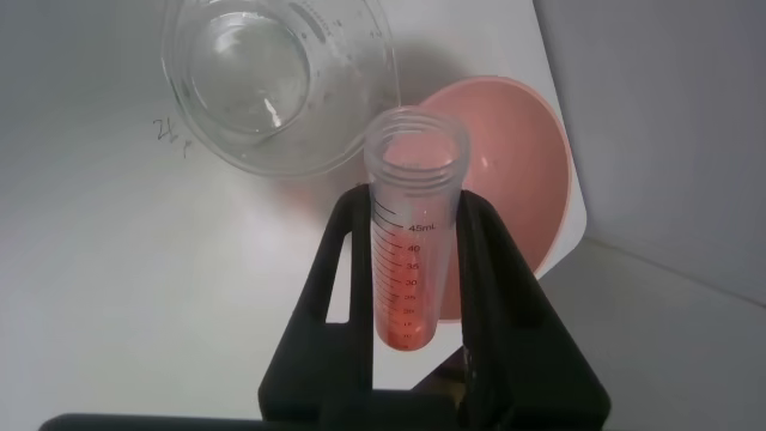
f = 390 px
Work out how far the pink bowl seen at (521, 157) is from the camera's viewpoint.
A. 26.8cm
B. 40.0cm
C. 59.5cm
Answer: A. 26.8cm
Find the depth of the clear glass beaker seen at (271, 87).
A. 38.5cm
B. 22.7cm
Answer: B. 22.7cm
